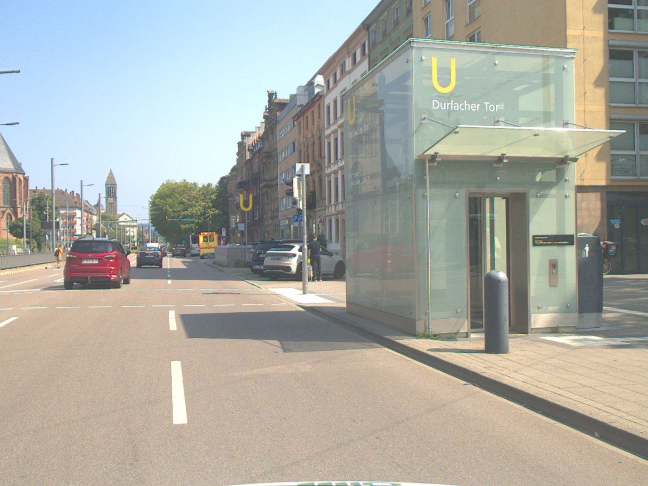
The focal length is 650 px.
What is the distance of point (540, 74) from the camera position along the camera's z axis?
1027cm

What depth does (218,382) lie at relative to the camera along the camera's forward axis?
279 inches

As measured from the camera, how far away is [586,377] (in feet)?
22.5

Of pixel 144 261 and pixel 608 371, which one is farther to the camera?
pixel 144 261

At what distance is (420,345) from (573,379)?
249 cm

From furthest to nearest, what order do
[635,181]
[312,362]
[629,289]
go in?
[635,181]
[629,289]
[312,362]

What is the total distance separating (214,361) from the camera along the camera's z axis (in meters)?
8.36

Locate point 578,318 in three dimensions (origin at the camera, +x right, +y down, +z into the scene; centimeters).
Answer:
(405, 114, 1047)

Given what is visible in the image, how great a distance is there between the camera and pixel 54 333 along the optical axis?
10.8m

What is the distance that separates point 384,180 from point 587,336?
3930 millimetres

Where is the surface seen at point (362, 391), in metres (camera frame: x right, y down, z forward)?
(0.39, 1.45, 6.71)

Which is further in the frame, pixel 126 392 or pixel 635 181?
pixel 635 181

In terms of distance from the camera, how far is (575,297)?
32.9 feet

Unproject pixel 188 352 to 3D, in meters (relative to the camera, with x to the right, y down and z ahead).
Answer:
(-1.87, 1.45, 9.01)

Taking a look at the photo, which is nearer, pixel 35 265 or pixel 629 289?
pixel 629 289

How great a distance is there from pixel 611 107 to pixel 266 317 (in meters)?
18.4

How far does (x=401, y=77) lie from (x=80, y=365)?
619 centimetres

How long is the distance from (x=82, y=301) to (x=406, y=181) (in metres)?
9.87

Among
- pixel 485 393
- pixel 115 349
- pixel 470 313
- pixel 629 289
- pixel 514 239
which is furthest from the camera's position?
pixel 629 289

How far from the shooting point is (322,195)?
63.5 meters

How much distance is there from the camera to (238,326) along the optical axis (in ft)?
38.1

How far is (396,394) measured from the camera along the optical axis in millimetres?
6543

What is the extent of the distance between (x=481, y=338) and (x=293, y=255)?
16735mm
